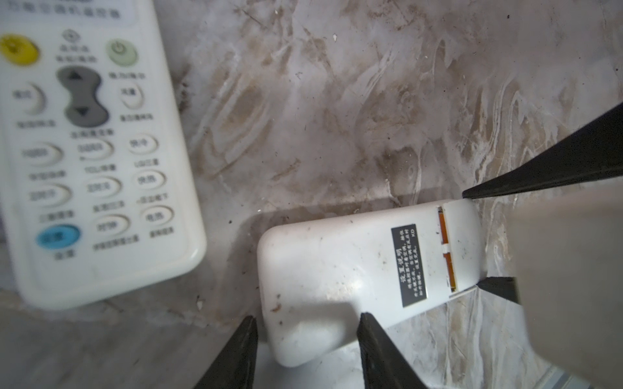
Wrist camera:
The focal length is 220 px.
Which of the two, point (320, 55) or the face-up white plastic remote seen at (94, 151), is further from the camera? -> point (320, 55)
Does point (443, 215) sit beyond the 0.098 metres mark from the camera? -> yep
